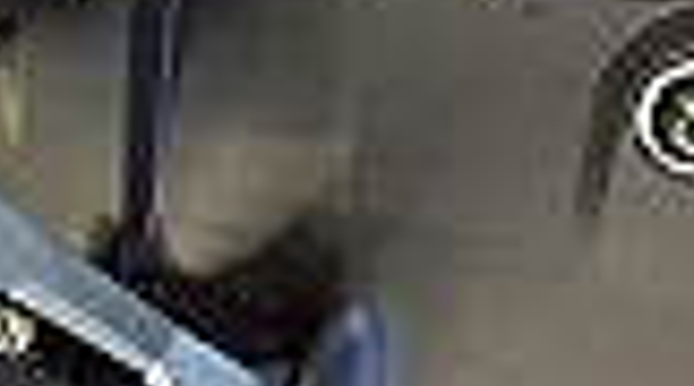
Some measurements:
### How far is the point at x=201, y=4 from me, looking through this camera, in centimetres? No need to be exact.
55 cm

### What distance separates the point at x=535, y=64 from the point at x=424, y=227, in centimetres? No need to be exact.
10 cm

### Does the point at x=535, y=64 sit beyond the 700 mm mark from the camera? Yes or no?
No

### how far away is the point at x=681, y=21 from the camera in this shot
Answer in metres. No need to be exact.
0.36 m

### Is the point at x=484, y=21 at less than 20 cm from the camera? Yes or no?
No

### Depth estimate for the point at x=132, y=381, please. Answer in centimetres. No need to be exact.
47 cm

